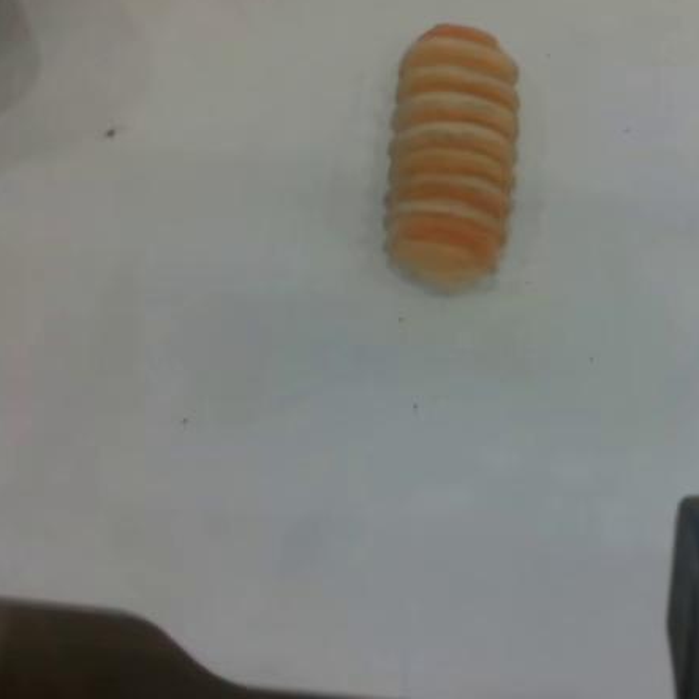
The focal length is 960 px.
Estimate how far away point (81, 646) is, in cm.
39.9
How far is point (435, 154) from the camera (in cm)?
46.2
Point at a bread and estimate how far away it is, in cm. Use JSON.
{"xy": [457, 102], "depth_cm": 47.7}
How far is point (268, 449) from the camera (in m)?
0.437
